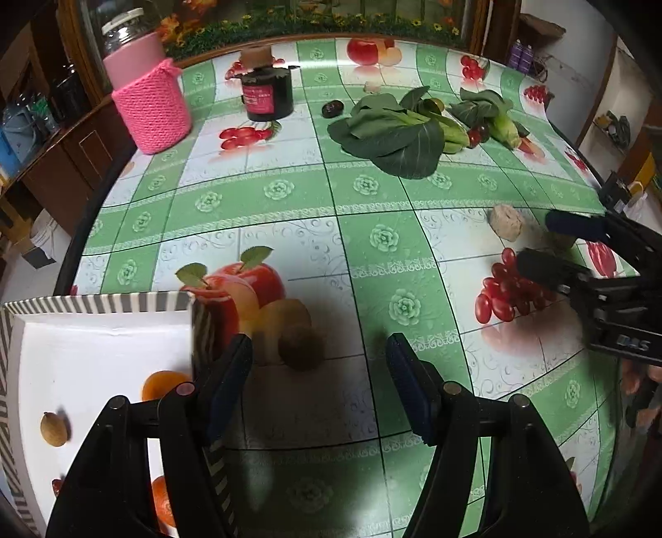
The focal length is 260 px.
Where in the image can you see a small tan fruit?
(54,429)

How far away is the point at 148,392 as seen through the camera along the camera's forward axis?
3.41 inches

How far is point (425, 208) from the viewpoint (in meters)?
0.177

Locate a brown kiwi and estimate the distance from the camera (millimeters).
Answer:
[301, 347], 131 millimeters

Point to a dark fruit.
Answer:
(332, 109)

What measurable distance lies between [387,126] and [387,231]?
0.109m

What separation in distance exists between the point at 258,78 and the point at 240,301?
22.8 cm

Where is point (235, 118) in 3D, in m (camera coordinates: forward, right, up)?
(0.260, -0.102, 0.186)

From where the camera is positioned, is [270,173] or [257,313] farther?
[270,173]

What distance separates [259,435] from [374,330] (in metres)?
0.083

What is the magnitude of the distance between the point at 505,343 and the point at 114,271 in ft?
0.943

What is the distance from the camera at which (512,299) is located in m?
0.138

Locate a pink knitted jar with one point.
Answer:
(151, 108)

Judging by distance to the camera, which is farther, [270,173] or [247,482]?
[270,173]

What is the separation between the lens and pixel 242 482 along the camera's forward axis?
9.4 centimetres

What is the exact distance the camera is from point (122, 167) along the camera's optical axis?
0.228m

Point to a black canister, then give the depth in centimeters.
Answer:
[267, 93], 21.8 centimeters

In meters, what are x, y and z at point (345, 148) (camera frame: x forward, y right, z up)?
(0.210, 0.023, 0.110)

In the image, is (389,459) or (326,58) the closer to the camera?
(389,459)

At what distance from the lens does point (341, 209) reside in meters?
0.176

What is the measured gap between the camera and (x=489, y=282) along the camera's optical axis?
145 mm

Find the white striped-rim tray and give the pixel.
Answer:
[99, 304]

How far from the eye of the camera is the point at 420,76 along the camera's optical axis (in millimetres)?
305
